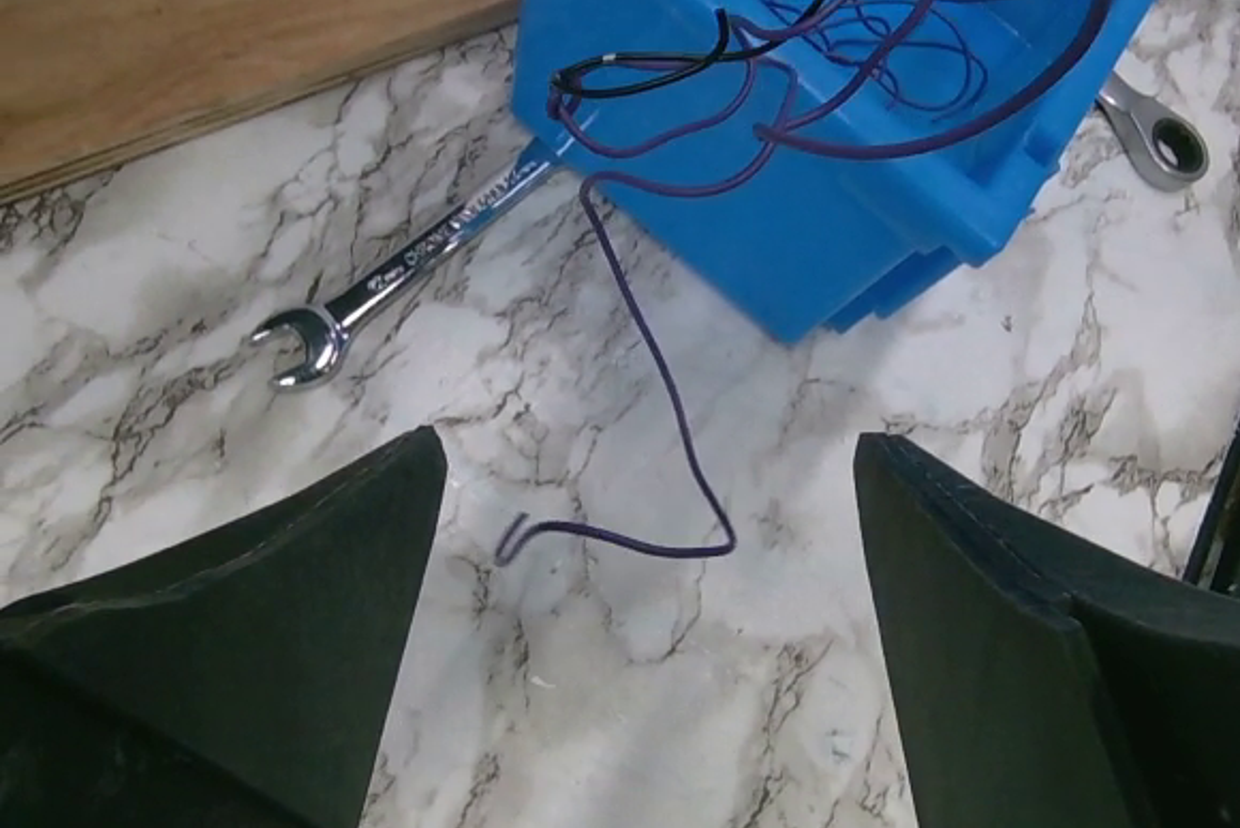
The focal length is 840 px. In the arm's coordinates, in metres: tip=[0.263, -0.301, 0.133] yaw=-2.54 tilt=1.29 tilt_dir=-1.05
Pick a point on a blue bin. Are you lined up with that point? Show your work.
Blue bin: pixel (824, 240)
Where the gripper would land, going straight down: (566, 559)
Gap right in the picture: about 0.059 m
Gap up in the picture: about 0.079 m
Picture right, in the arm's axes = (cos(yaw), sin(yaw)) = (cos(-2.54), sin(-2.54)) = (-0.824, -0.566)
Picture up, in the arm's axes = (-sin(yaw), cos(yaw)) = (0.566, -0.824)
Move = gap right * picture right + gap up * picture up = 0.059 * (-0.824, -0.566) + 0.079 * (0.566, -0.824) = (-0.004, -0.098) m
New position = tip + move = (0.263, -0.301) + (-0.004, -0.098) = (0.259, -0.399) m
Distance to move = sqrt((-0.004)^2 + (-0.098)^2) = 0.098 m
Lined up (within 0.02 m)? 0.098 >= 0.02, so no
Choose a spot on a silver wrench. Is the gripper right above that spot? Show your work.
Silver wrench: pixel (1161, 140)
Where the gripper would land, going straight down: (566, 559)
Gap right in the picture: about 0.265 m
Gap up in the picture: about 0.198 m
Picture right, in the arm's axes = (cos(yaw), sin(yaw)) = (cos(-2.54), sin(-2.54)) = (-0.824, -0.566)
Picture up, in the arm's axes = (-sin(yaw), cos(yaw)) = (0.566, -0.824)
Move = gap right * picture right + gap up * picture up = 0.265 * (-0.824, -0.566) + 0.198 * (0.566, -0.824) = (-0.106, -0.313) m
New position = tip + move = (0.263, -0.301) + (-0.106, -0.313) = (0.157, -0.614) m
Distance to move = sqrt((-0.106)^2 + (-0.313)^2) = 0.330 m
Lined up (within 0.02 m)? 0.330 >= 0.02, so no
